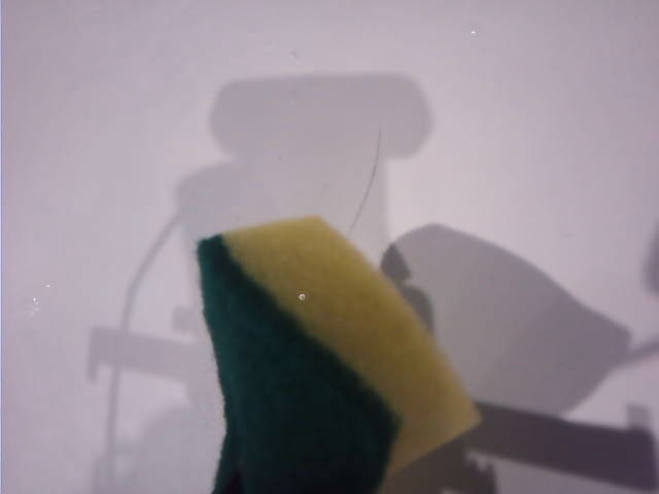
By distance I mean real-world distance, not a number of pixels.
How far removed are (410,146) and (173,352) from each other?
11.3cm

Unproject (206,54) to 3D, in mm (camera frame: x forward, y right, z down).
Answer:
(203, -55, -82)

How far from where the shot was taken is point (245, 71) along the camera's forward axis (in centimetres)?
19.3

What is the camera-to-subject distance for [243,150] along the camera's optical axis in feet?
0.60

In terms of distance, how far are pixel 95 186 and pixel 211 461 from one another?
0.13 metres

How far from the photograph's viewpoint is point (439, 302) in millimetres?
146

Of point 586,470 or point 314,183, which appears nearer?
point 586,470

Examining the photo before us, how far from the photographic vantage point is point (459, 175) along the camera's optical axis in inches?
6.00

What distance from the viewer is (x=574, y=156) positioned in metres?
0.14

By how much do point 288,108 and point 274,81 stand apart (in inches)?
0.58

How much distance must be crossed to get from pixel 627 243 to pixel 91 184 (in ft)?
0.68

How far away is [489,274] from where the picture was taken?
143 mm

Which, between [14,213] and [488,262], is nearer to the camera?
[488,262]

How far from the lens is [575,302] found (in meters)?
0.13

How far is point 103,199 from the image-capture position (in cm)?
20.3

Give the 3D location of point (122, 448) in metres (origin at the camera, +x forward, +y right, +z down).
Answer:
(0.171, -0.077, 0.074)

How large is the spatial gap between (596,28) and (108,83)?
20.1cm

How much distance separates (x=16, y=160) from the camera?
8.98 inches

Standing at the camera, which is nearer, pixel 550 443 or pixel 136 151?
pixel 550 443

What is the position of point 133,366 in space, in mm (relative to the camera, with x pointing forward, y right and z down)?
(178, -76, 46)

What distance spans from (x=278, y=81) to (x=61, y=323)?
0.13m
